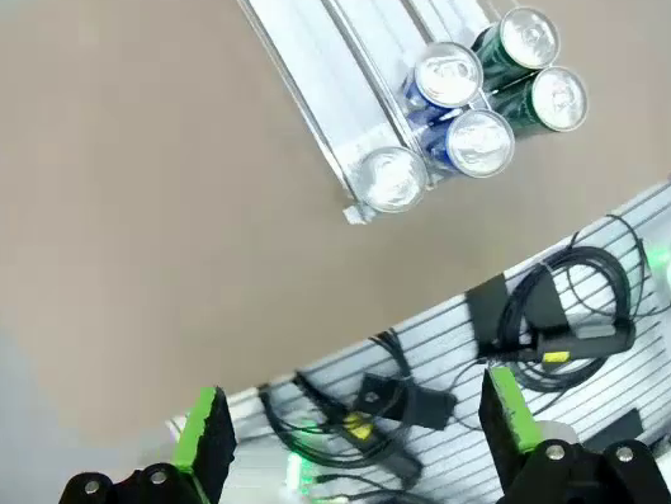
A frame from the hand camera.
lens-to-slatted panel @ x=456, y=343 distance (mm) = 653
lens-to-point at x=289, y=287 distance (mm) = 496
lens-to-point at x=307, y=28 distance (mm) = 437
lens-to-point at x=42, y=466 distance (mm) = 1600
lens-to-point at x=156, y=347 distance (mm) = 517
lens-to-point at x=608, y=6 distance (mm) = 421
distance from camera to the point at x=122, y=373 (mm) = 527
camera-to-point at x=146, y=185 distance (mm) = 480
